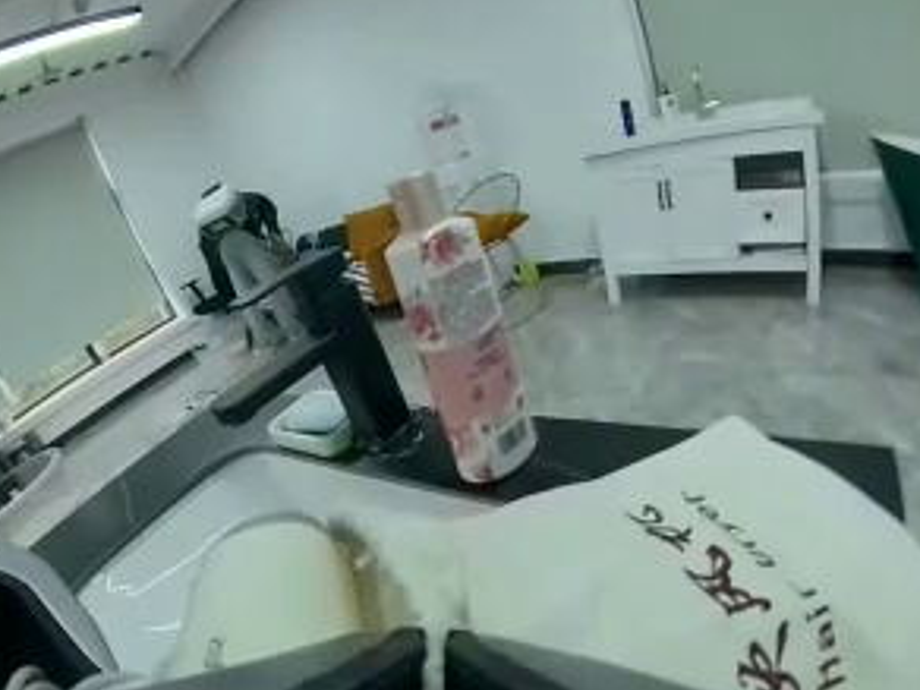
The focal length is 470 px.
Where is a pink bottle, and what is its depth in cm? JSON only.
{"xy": [439, 263], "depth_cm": 27.1}
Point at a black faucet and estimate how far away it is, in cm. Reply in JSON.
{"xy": [341, 341], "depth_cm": 38.5}
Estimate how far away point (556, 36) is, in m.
2.069
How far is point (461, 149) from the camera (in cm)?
264.8
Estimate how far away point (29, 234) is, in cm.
327.0
